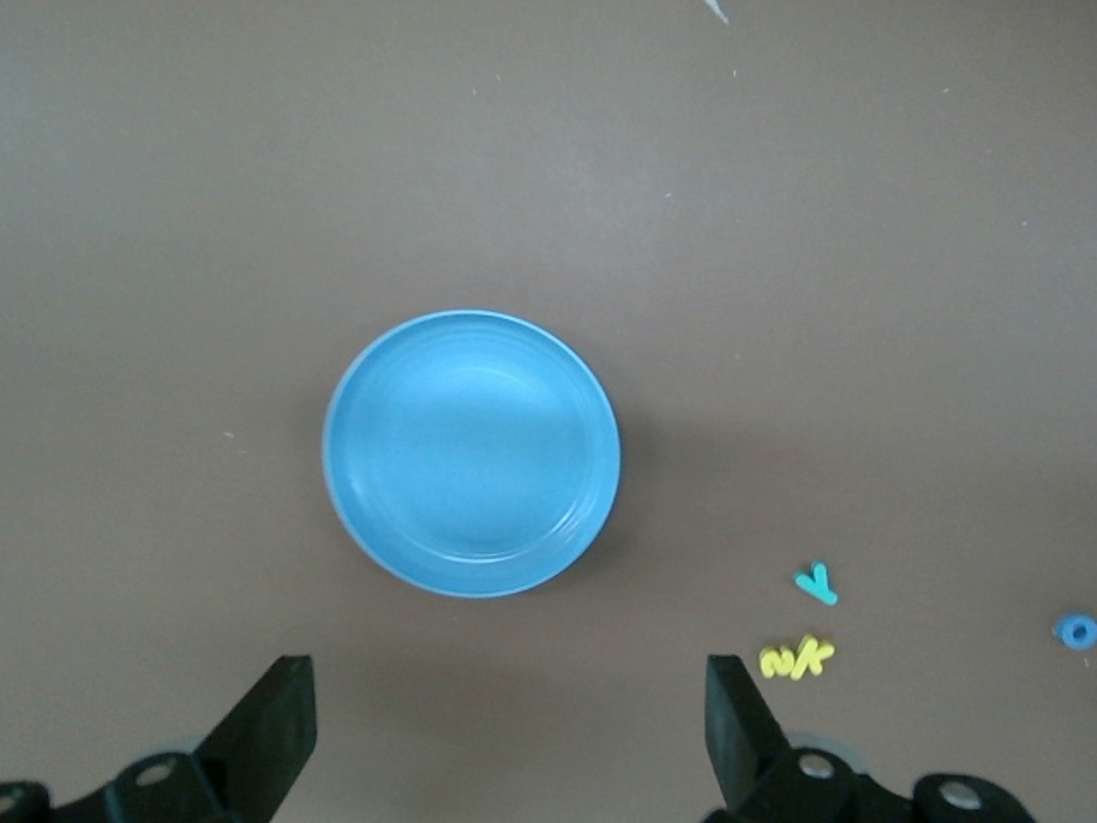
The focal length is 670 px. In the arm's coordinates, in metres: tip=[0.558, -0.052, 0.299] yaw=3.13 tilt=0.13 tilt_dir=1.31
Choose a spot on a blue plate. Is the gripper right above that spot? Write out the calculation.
Blue plate: pixel (473, 446)
Going straight down, the gripper lands at: (552, 417)
Offset right in the picture ≈ -0.055 m
Offset up in the picture ≈ -0.020 m
Picture right, in the arm's axes = (cos(yaw), sin(yaw)) = (cos(3.13), sin(3.13)) = (-1.000, 0.012)
Picture up, in the arm's axes = (-sin(yaw), cos(yaw)) = (-0.012, -1.000)
Move = offset right × picture right + offset up × picture up = -0.055 × (-1.000, 0.012) + (-0.020) × (-0.012, -1.000) = (0.055, 0.019) m
Goal = tip + move = (0.558, -0.052) + (0.055, 0.019) = (0.613, -0.033) m
Length of the move = √(0.055² + 0.019²) = 0.058 m
Lined up (within 0.02 m)? 0.058 ≥ 0.02, so no
